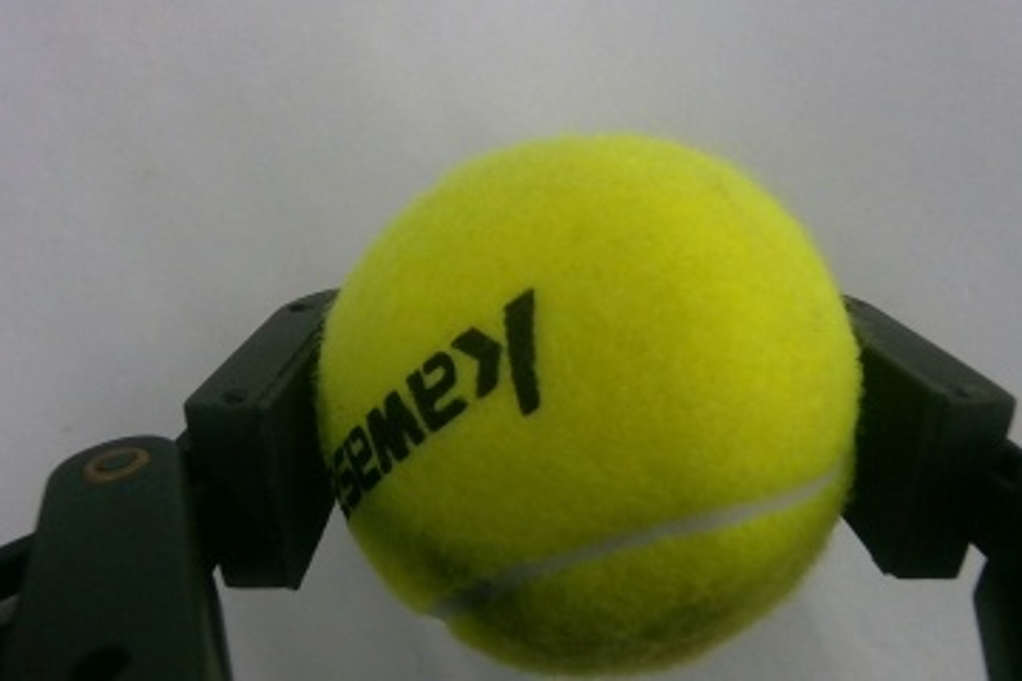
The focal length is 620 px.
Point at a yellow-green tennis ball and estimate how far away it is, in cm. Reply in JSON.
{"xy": [589, 364], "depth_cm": 6.0}
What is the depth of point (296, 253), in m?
0.137
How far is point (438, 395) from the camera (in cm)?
6.5
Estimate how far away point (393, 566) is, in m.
0.073
